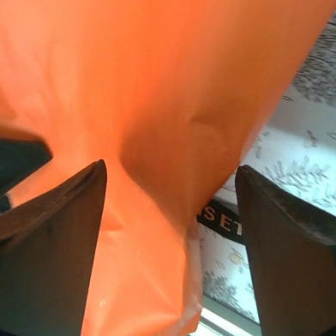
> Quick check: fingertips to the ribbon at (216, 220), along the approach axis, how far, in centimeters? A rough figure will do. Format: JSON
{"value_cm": 1}
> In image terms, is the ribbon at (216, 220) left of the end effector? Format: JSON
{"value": false}
